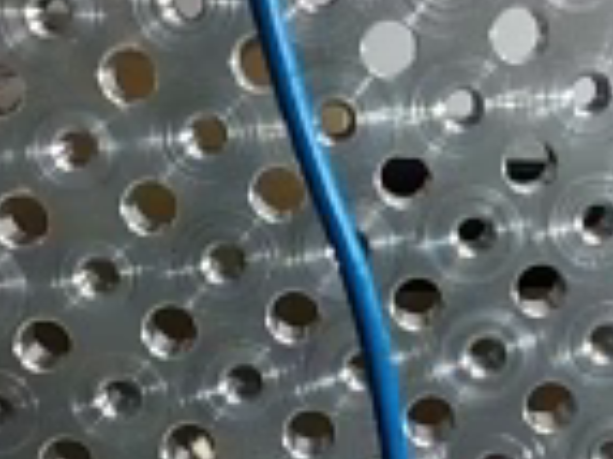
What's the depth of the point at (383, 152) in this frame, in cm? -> about 20.2 centimeters
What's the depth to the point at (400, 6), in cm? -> about 19.9 centimeters
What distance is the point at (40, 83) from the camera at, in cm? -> about 20.2 centimeters
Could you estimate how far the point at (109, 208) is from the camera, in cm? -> about 20.5 centimeters
